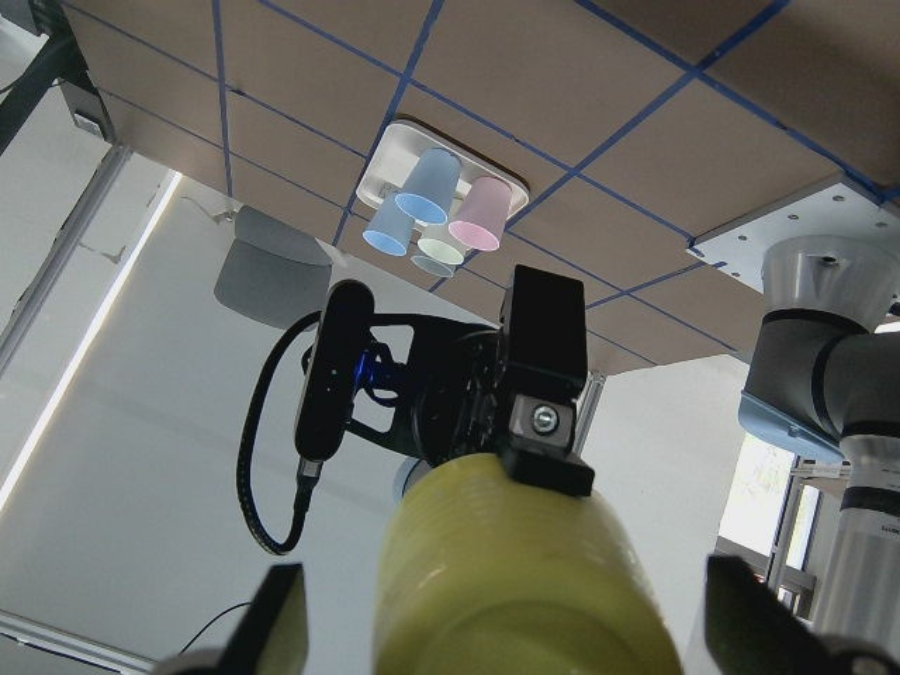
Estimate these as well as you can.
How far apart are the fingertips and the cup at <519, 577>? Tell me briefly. Approximately 4 millimeters.
